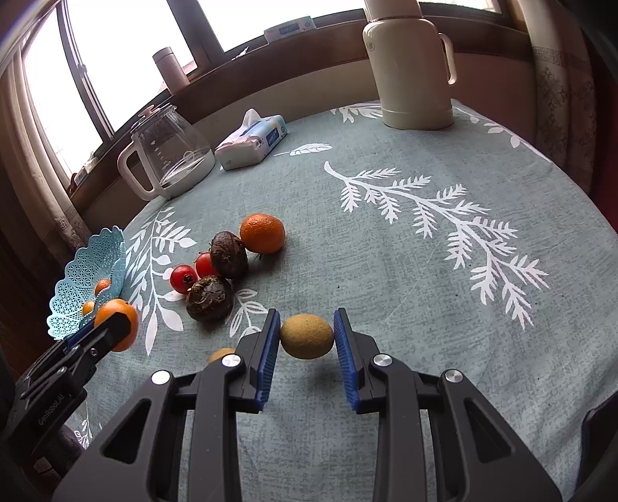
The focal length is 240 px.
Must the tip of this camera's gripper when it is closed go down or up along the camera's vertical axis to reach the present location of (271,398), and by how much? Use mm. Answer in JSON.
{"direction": "down", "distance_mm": 50}

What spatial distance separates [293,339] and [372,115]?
0.435 meters

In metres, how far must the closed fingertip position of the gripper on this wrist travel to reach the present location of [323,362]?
0.029

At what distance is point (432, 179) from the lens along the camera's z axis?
0.681 feet

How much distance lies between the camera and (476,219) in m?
0.156

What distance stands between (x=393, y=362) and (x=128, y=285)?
0.356 meters

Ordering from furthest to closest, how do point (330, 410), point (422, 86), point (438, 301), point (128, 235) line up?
point (128, 235)
point (422, 86)
point (438, 301)
point (330, 410)

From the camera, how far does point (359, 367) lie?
0.076 metres

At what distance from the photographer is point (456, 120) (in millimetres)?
285

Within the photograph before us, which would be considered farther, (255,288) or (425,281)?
(255,288)

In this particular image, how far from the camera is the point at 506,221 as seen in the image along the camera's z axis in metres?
0.143

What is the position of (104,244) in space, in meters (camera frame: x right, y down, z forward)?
(-0.367, -0.019, 0.314)

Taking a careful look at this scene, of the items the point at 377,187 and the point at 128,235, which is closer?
the point at 377,187

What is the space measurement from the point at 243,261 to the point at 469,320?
0.175 meters

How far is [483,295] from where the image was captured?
0.386 feet

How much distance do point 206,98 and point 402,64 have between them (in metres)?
0.517

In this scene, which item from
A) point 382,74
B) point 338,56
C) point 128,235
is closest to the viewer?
point 382,74

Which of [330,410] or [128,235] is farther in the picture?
[128,235]

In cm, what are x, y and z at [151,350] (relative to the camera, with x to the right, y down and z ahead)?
(-14.9, 9.2, 17.9)

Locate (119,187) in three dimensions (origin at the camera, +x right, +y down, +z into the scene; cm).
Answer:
(-70.8, -25.6, 66.4)

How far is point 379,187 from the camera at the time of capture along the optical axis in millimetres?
222

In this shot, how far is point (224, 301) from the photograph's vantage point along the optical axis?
176 millimetres

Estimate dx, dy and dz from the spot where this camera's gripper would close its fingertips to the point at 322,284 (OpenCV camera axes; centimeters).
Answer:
(1.0, -1.5, 4.1)

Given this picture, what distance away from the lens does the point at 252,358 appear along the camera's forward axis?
8.1cm

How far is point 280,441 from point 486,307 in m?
0.144

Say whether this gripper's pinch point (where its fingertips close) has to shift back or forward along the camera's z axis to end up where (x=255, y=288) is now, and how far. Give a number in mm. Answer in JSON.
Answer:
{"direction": "forward", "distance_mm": 61}

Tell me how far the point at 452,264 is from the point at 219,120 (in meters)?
0.655
